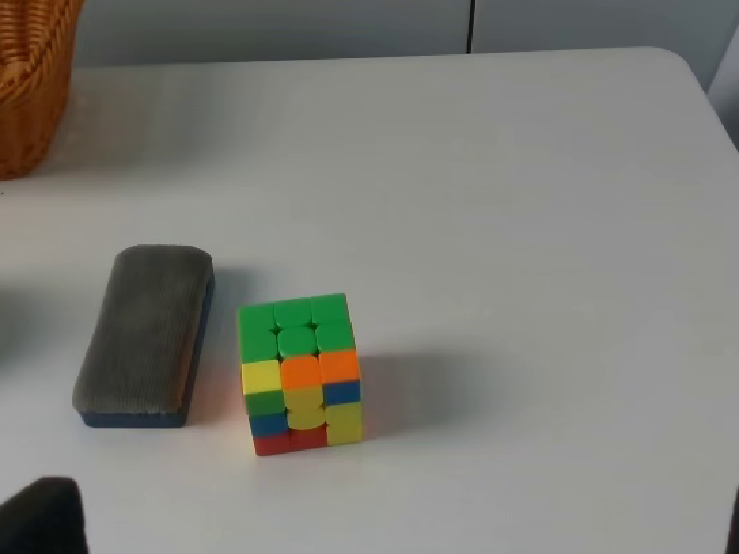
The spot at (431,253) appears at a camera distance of 511 millimeters.
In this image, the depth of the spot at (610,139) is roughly 587 millimeters.
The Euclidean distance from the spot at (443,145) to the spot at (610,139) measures 119 millimeters.
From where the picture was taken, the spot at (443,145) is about 579 millimeters away.
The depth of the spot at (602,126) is 596 millimeters.
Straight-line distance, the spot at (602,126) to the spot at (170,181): 305 millimeters.
